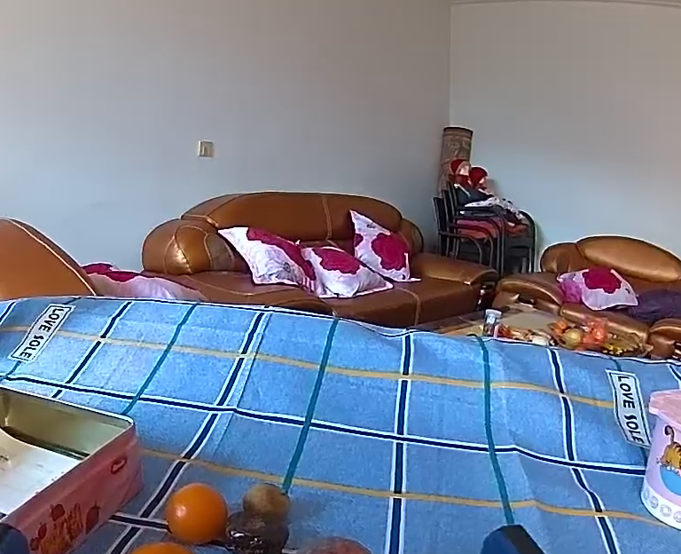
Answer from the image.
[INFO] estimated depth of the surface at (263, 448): 0.39 m
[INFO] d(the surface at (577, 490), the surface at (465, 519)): 0.11 m
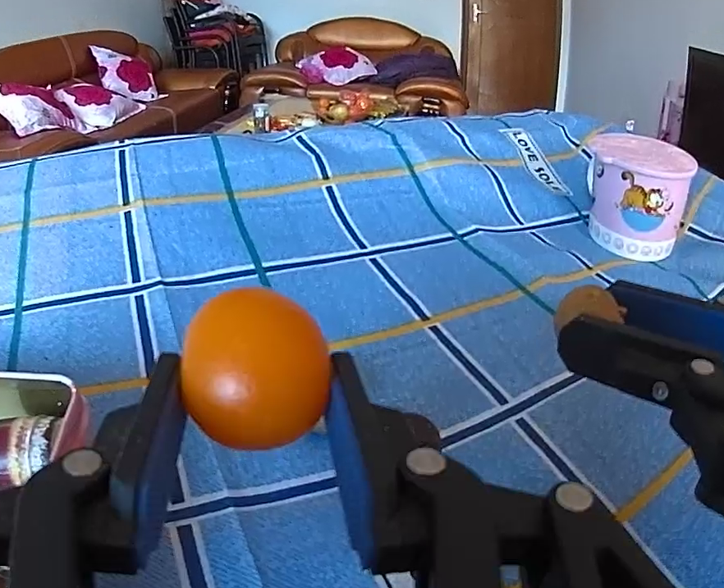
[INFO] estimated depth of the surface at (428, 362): 0.26 m
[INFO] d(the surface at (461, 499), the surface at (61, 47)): 3.14 m
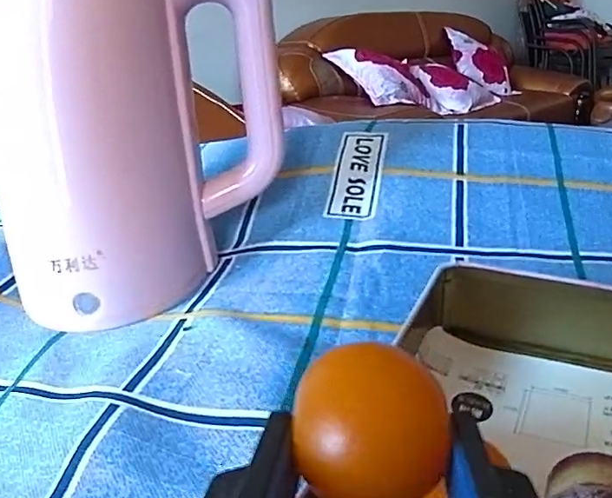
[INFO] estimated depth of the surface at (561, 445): 0.19 m
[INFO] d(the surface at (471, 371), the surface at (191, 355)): 0.14 m
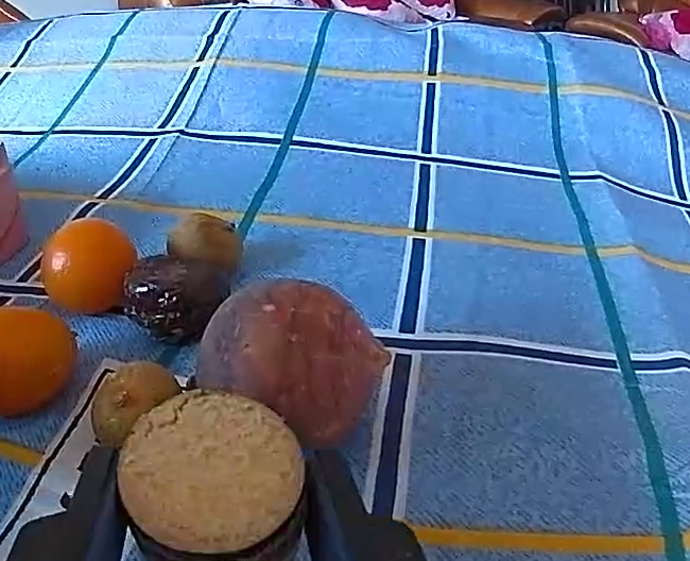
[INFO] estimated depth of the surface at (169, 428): 0.11 m
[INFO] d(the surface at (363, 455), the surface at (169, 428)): 0.08 m
